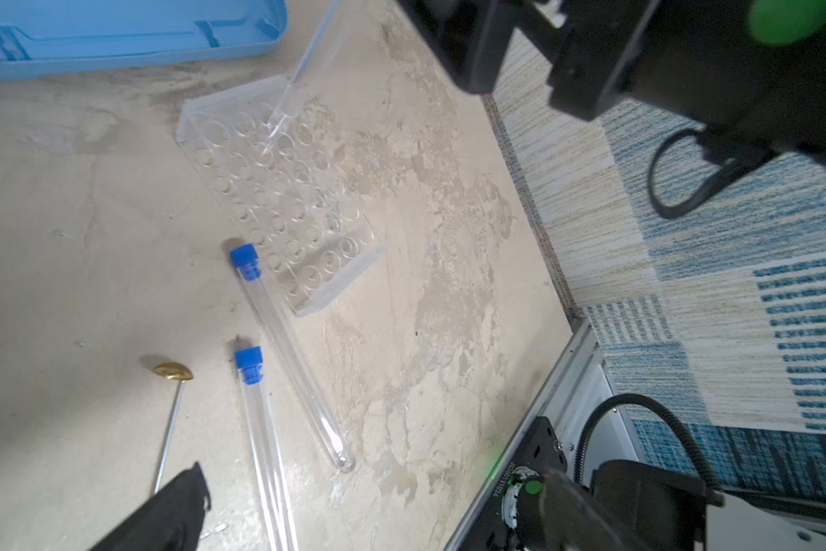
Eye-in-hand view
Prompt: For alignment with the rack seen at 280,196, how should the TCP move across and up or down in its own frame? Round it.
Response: Go 7 cm left and 4 cm up.

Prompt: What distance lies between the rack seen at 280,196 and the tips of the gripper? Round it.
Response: 21 cm, roughly.

